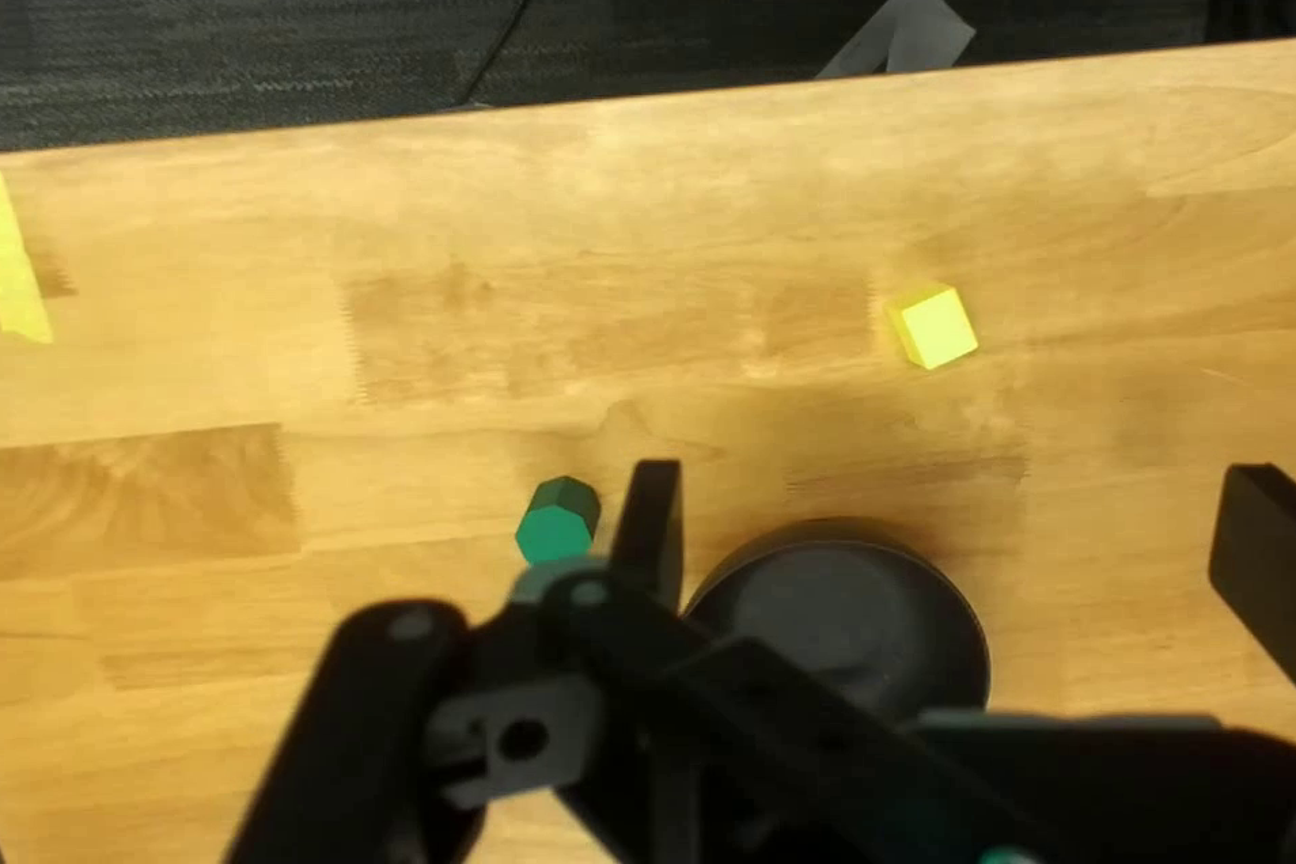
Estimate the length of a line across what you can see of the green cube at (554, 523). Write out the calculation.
Actual span ≈ 3.8 cm
Edges: (524, 512), (594, 538)
Span in the image = sqrt((594 - 524)^2 + (538 - 512)^2) = 75 px
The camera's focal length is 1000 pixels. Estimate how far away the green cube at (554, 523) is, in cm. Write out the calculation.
Depth = focal length * actual span / span in the image = 1000 * 3.8 / 75 = 50.7 cm
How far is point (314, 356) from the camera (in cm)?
52.3
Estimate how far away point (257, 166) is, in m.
0.494
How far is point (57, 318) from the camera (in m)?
0.514
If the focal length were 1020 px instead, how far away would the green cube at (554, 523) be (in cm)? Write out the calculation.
Depth = focal length * actual span / span in the image = 1020 * 3.8 / 75 = 51.7 cm
